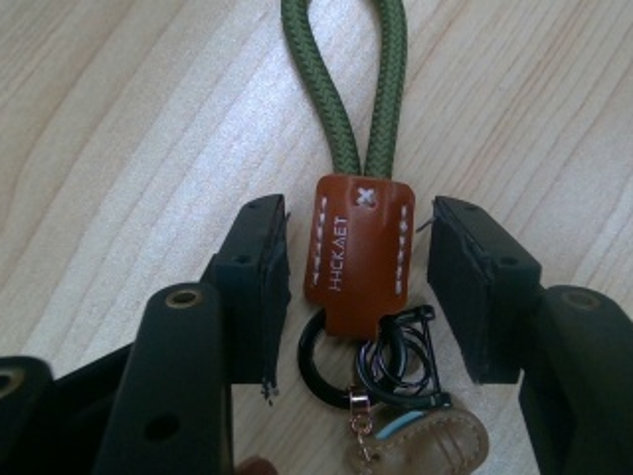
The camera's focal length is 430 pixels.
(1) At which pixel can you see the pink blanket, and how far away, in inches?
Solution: not in frame
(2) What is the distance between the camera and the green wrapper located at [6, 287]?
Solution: not visible
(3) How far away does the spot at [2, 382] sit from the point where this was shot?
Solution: about 2.3 in
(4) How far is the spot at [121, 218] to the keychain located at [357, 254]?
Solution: about 2.5 in
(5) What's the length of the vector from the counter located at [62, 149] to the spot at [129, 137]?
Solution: about 0.7 in
